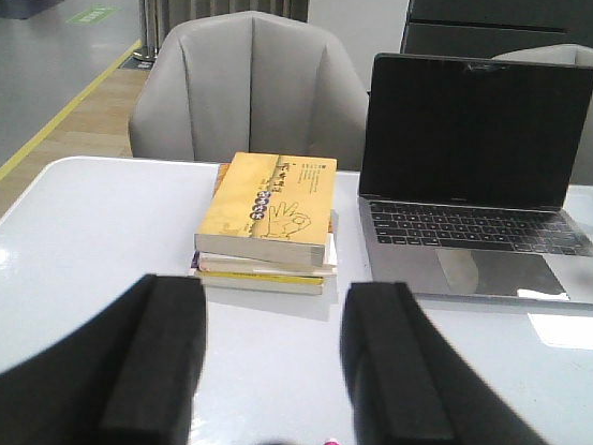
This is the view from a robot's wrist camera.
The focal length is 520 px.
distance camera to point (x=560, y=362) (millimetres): 549
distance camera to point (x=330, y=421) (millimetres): 469
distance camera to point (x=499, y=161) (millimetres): 763
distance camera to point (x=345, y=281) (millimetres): 630
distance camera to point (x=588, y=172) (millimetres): 1027
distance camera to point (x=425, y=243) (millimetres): 688
